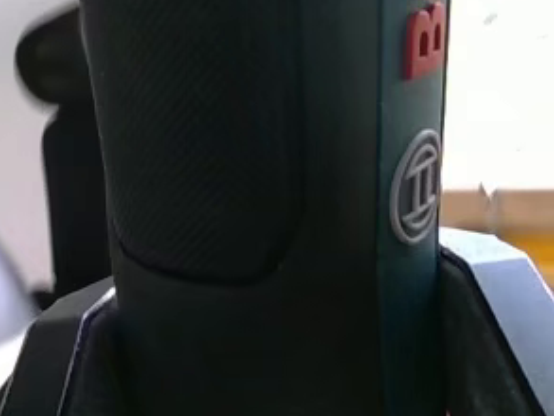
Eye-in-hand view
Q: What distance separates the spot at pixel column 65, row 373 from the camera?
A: about 70 mm
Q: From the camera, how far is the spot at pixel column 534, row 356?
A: about 65 mm
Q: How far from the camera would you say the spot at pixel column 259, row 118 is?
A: about 64 mm
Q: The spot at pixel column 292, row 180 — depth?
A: about 65 mm
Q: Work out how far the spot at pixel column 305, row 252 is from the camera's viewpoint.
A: about 68 mm
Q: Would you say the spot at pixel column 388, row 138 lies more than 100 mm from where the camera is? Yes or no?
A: no
